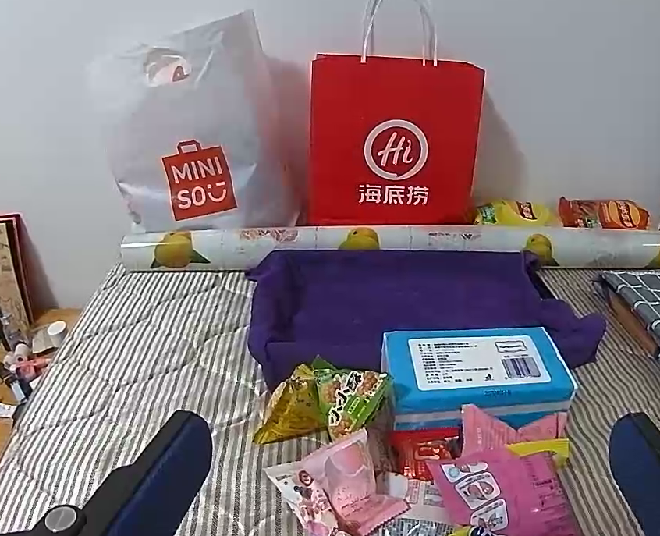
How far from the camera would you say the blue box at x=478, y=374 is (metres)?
approx. 0.370 metres

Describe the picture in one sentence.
An open gripper faces a striped quilted surface with snack packets, a blue and white package, a purple cloth-covered tray, a patterned roll, and a white bag and a red bag against a wall.

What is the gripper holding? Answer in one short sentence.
The gripper isn't holding anything.

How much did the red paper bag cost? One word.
Unknown

